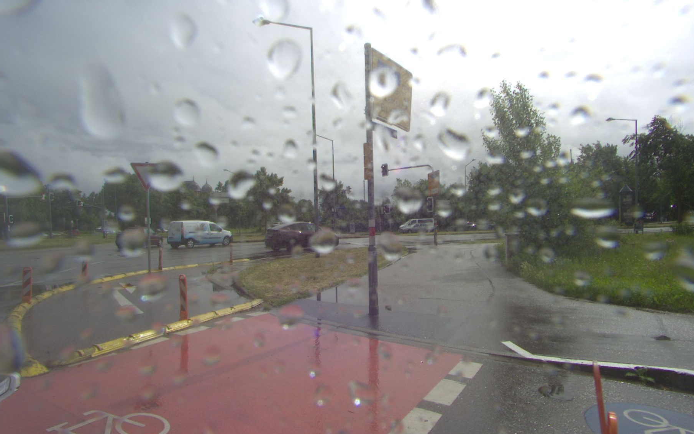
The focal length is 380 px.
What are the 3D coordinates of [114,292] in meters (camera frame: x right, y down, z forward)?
(-5.50, 1.73, 8.95)

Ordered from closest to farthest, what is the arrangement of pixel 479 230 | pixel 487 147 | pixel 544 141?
pixel 544 141
pixel 487 147
pixel 479 230

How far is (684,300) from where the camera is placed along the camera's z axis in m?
5.94

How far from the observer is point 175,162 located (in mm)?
10605

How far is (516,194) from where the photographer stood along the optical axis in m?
12.0

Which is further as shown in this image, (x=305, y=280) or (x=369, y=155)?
(x=305, y=280)

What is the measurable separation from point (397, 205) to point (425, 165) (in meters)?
33.2

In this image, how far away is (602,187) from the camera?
13.5 meters

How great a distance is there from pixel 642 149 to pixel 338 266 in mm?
35176

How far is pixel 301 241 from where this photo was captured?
21.5 m

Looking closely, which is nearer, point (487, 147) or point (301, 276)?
point (301, 276)

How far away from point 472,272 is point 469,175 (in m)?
49.9

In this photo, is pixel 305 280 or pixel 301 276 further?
pixel 301 276

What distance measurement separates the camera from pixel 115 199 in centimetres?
1006

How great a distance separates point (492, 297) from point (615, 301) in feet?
6.64

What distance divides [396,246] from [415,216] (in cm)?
3897

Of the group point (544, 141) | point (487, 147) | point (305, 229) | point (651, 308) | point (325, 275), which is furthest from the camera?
point (305, 229)

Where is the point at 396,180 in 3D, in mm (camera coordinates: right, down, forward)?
(7876, -5477, 59222)

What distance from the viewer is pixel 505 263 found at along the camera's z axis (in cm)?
1213

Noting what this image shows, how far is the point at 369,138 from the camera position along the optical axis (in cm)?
648

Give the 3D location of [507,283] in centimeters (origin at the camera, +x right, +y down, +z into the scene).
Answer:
(374, 150, 865)

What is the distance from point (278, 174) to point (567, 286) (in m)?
55.4

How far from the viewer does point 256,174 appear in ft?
194
